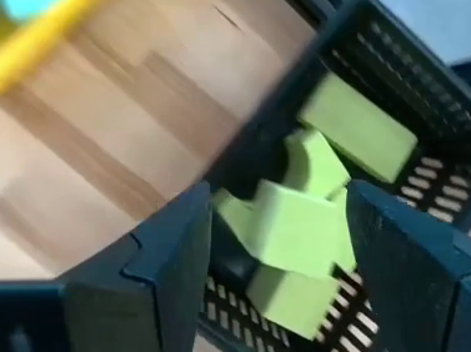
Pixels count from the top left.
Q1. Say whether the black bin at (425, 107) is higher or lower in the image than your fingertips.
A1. Higher.

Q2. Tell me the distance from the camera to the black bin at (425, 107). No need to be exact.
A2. About 210 mm.

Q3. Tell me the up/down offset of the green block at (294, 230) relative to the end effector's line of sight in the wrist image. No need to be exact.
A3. Down 36 mm.

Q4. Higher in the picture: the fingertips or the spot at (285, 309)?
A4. The fingertips.

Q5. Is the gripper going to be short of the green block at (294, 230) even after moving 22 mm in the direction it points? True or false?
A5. True.

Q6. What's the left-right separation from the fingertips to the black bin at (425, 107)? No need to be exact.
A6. Right 83 mm.

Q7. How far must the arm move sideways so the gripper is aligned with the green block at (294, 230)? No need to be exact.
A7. Right 8 mm.

